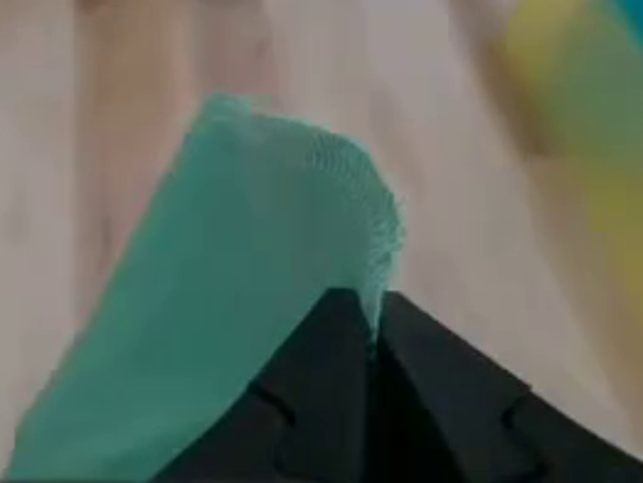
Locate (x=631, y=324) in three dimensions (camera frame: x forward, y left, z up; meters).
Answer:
(0.300, -0.113, -0.030)

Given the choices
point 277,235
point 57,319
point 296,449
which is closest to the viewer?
point 296,449

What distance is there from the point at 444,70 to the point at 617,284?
118 millimetres

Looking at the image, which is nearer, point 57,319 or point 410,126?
point 57,319

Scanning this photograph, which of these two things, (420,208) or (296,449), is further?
(420,208)

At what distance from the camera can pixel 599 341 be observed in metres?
0.290

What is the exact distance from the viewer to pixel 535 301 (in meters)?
0.293

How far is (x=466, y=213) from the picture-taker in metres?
0.309

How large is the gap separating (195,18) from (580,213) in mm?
177

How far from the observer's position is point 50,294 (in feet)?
0.794

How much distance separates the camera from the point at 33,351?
23.0cm

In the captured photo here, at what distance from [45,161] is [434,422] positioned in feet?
0.745

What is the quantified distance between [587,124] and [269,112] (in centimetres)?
12.8

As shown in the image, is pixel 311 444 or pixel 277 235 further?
pixel 277 235

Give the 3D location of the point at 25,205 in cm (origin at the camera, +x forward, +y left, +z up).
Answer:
(25.8, 9.6, 1.2)

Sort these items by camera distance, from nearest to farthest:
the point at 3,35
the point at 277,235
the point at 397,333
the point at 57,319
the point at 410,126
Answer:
1. the point at 397,333
2. the point at 277,235
3. the point at 57,319
4. the point at 3,35
5. the point at 410,126

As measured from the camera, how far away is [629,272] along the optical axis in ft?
1.018

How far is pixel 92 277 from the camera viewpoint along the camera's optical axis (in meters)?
0.250

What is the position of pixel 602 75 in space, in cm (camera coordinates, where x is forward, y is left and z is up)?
(31.1, -10.8, 6.4)

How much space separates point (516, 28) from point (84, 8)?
192 mm

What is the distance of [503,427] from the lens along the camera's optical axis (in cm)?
6.9

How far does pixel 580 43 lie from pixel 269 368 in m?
0.280

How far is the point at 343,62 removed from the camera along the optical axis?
1.120 feet
